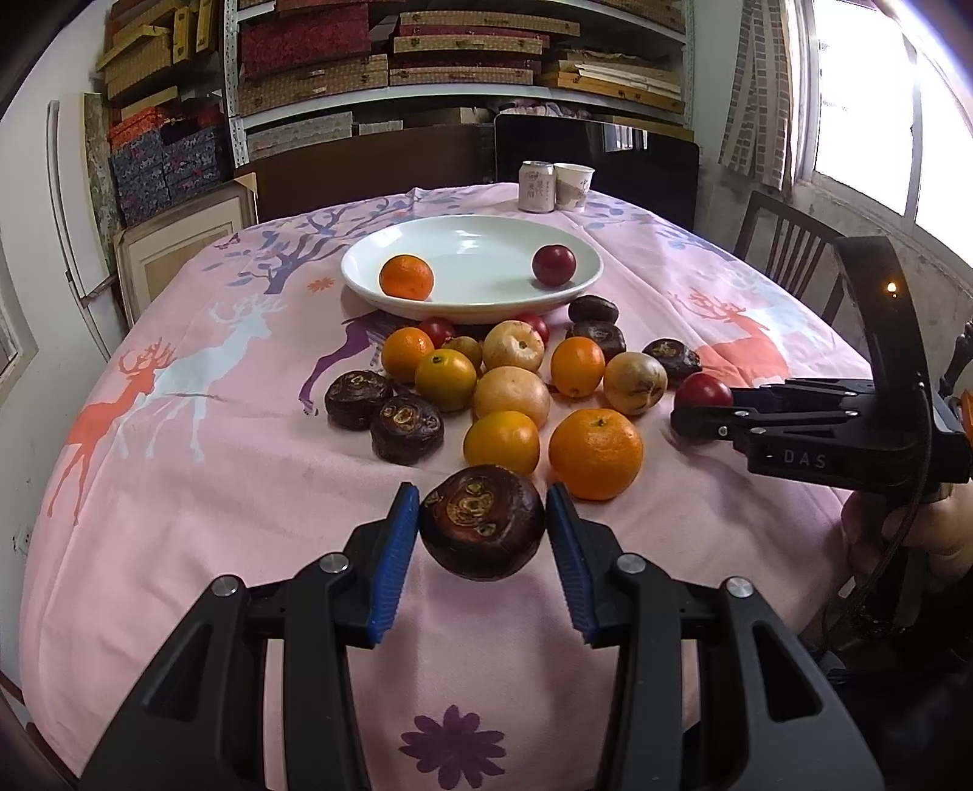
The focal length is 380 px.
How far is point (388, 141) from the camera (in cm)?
104.4
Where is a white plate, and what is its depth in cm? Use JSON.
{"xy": [487, 305], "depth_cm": 25.5}
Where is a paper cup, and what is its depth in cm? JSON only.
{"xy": [573, 186], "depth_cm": 56.0}
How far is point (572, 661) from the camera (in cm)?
11.0
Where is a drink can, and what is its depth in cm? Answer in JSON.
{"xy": [537, 186], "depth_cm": 55.5}
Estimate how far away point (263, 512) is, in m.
0.17
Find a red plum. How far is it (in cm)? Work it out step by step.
Position in the image: (554, 263)
Edges: (531, 266), (576, 266)
Size in the image = 576 - 531 = 45 px
Real size: about 4.1 cm
Depth = focal length * real size / size in the image = 380 * 4.1 / 45 = 34.6 cm
